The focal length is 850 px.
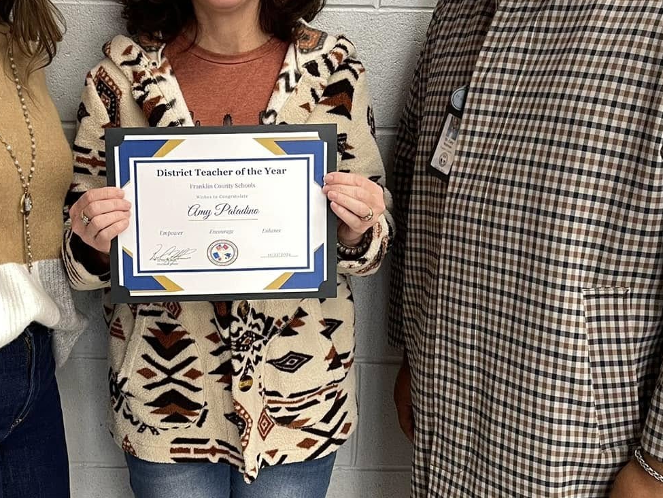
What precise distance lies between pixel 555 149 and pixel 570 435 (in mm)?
415

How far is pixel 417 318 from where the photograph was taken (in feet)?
4.93

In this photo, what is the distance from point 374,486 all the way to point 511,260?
28.4 inches

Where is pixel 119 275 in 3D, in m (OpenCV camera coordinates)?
(-0.31, 0.04, 1.22)

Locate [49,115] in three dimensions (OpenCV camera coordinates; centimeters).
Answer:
(-47, -22, 136)

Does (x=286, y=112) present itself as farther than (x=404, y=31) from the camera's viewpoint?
No

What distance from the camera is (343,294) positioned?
146cm

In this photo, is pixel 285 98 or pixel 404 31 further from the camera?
pixel 404 31

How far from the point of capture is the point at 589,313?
1.25 m

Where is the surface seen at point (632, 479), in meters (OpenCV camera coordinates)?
(0.42, 0.32, 1.27)

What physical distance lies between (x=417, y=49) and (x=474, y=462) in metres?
0.76

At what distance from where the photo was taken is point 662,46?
1.16 metres

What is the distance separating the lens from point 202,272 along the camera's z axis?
124 centimetres

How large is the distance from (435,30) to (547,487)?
768 millimetres

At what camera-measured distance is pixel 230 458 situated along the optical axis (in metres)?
1.40

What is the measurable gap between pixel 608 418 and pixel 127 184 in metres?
0.77

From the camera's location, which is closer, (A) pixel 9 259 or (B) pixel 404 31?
(A) pixel 9 259

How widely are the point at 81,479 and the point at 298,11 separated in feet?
3.39

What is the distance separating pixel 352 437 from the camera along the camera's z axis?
1.77 metres

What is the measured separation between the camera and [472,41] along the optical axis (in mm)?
1397

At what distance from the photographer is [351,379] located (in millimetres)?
1486
